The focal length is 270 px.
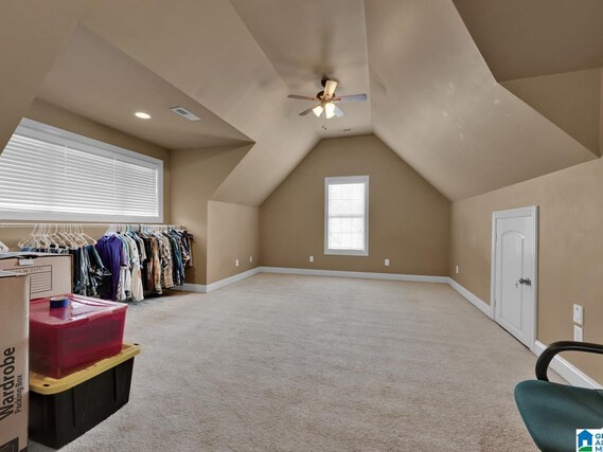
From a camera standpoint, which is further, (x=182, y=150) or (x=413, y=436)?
(x=182, y=150)

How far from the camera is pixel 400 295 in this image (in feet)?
14.8

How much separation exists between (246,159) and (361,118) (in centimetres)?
210

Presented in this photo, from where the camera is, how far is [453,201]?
527 centimetres

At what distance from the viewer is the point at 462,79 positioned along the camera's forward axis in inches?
88.6

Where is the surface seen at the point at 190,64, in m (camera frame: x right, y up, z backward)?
(-0.97, 1.41, -2.37)

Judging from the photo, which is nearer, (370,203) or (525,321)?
(525,321)

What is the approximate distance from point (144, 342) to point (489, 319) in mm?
3923

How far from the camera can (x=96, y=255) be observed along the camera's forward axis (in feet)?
10.7

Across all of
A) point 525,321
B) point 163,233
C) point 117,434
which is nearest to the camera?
point 117,434

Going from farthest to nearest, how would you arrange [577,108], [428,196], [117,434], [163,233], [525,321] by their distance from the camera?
1. [428,196]
2. [163,233]
3. [525,321]
4. [577,108]
5. [117,434]

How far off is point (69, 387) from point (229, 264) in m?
3.90

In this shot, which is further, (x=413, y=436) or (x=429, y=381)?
(x=429, y=381)

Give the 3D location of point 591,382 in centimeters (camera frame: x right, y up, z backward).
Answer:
(194, -105, -188)

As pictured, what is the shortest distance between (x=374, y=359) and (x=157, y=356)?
6.21ft

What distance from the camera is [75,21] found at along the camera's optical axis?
161 centimetres

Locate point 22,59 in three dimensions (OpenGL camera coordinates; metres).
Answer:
(-1.62, 0.97, -1.56)

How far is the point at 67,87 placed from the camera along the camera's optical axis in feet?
8.40

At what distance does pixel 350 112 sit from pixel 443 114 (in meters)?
1.82

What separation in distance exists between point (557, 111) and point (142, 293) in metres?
4.66

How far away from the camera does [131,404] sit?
68.4 inches

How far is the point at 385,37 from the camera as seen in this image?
2.44 meters

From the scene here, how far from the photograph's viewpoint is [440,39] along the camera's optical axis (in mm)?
2073
